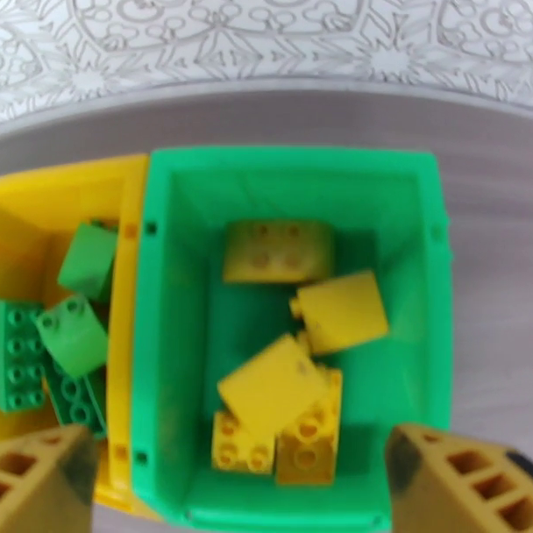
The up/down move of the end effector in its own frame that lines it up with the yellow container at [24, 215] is 25 millimeters up.
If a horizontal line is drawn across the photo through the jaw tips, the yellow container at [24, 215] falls above it.
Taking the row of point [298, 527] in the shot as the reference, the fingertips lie above it.
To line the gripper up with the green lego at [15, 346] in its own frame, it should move 128 millimeters to the left and 30 millimeters down.
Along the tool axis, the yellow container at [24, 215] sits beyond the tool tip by 130 millimeters.
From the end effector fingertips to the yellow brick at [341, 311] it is 91 millimeters.
